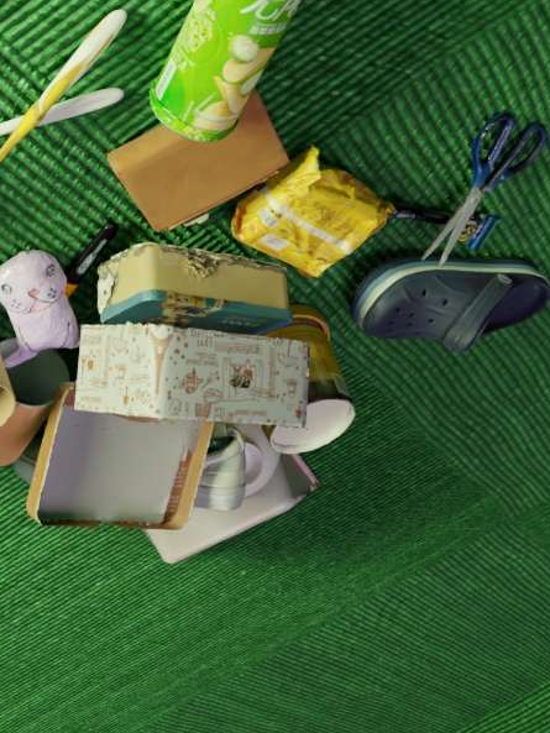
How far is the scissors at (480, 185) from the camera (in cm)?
107.8
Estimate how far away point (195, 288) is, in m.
0.995
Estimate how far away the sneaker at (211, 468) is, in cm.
115.2
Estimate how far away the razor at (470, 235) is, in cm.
110.9
